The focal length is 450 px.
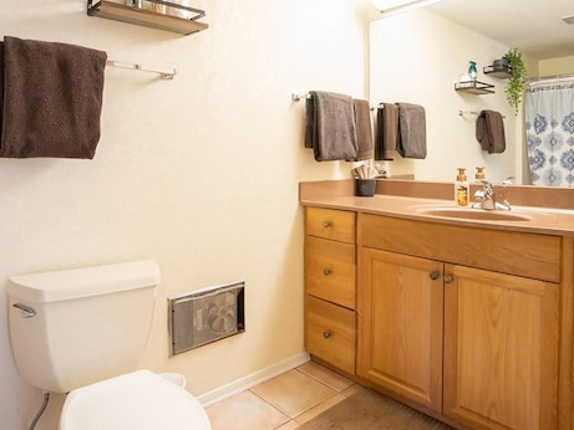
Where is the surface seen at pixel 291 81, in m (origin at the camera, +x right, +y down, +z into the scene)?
(0.03, -0.66, 2.16)

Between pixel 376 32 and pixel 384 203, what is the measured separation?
1.03m

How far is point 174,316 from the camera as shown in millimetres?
1867

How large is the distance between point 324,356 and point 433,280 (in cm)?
80

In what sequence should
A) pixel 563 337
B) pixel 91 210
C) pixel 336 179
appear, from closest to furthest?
pixel 563 337 → pixel 91 210 → pixel 336 179

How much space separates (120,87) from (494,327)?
1.58 m

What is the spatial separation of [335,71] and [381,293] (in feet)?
3.96

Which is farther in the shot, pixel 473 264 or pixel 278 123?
pixel 278 123

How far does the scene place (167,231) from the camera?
5.96 feet

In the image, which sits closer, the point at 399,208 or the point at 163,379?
the point at 163,379

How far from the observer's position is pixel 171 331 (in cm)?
186

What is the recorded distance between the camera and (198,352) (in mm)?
1962

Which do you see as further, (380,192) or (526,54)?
(380,192)

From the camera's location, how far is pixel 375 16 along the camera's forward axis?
98.1 inches

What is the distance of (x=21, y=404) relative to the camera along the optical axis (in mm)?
1521

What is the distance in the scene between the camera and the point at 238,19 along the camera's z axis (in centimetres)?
194

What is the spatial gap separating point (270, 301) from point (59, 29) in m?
1.44

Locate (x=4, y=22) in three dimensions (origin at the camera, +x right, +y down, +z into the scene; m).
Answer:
(-0.88, -0.60, 1.40)

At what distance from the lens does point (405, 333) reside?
1.83 metres

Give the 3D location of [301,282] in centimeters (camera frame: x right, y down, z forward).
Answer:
(8, 35, 233)

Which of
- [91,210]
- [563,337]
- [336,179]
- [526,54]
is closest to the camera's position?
[563,337]

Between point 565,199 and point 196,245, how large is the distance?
1564 mm

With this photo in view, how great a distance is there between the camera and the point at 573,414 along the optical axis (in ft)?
4.47
